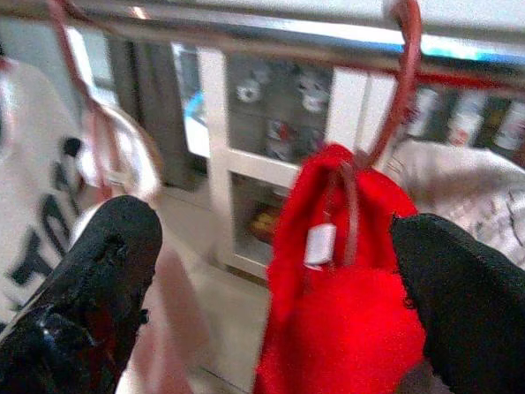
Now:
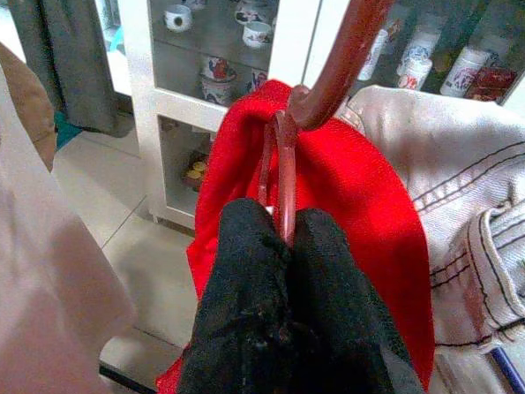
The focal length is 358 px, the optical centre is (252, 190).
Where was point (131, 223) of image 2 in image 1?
[203, 269]
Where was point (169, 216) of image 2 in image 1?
[235, 263]
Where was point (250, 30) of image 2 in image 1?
[309, 97]
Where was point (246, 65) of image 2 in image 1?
[306, 126]
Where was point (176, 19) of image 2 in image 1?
[247, 92]
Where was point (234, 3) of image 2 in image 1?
[294, 75]
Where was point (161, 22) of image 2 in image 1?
[233, 95]
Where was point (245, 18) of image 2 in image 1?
[305, 87]
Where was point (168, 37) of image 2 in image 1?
[239, 107]
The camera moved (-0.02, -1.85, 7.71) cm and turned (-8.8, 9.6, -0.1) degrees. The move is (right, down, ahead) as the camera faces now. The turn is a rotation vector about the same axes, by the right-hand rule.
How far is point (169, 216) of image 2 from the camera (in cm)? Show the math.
Same point in image 1: (235, 263)
Lens distortion: small
With the camera's turn undone = (235, 263) rotated by (8.8, -9.6, 0.1) degrees = (175, 208)
Shift in y = 208 - 216 = -8 px, too small to triangulate
Depth ~ 100.5 cm
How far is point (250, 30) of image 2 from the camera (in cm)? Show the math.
Same point in image 1: (309, 97)
Lens distortion: small
With the camera's turn undone = (309, 97) rotated by (8.8, -9.6, 0.1) degrees = (250, 37)
Shift in y = 37 - 30 = 7 px, too small to triangulate
Depth ~ 68.3 cm
